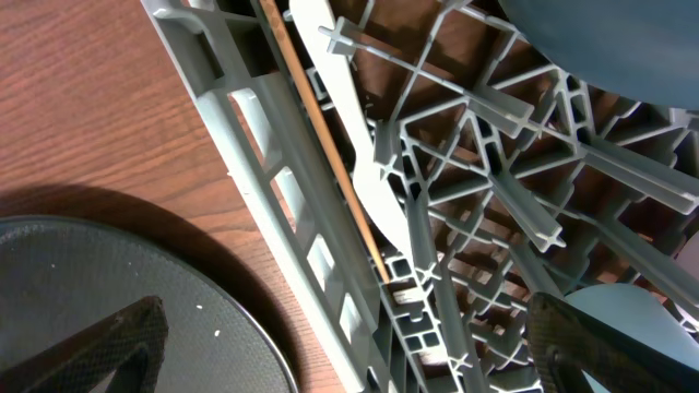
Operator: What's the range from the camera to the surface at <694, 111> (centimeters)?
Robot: 18.7 centimeters
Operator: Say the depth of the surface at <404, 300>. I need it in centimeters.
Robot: 26.7 centimeters
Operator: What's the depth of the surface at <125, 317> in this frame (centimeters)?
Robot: 7.9 centimeters
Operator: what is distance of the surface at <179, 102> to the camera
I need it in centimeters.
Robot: 23.8 centimeters
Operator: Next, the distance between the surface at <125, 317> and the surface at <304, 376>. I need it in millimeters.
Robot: 278 millimeters
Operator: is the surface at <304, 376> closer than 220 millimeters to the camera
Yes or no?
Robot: no
